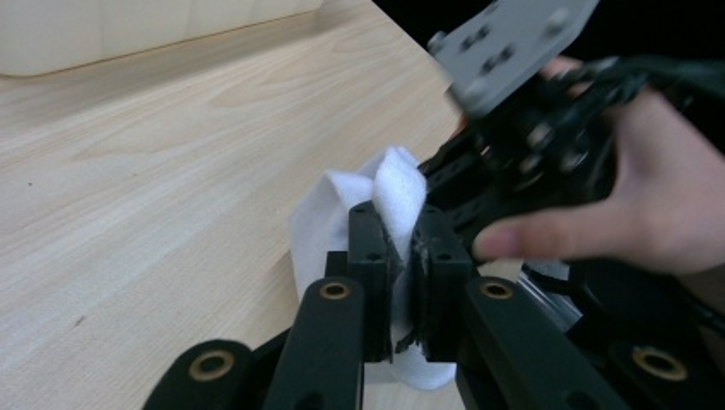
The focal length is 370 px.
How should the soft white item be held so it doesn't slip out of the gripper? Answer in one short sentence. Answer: Keep the jaws closed firmly on the bunched fabric while lifting it.
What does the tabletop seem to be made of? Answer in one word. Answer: Wood
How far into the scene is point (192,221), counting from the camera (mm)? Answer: 204 millimeters.
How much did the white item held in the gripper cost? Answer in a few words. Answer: Can't tell from the photo.
